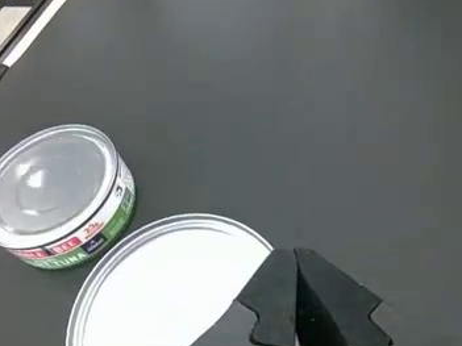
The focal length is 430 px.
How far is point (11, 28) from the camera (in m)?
1.992
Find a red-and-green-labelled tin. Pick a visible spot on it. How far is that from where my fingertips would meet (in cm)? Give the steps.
Where the fingertips would meet: at (294, 266), depth ≈ 10.9 cm
Red-and-green-labelled tin: at (57, 195), depth ≈ 23.9 cm
Forward = object depth − fingertip depth = 23.9 − 10.9 = 13.0 cm
Right of the fingertips ≈ -12.1 cm
Down from the fingertips ≈ -1.8 cm
Straight-line distance = √(forward² + right² + down²) = √(13.0² + (-12.1)² + (-1.8)²) = 17.9 cm
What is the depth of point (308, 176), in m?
0.257
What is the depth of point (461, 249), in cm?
21.6
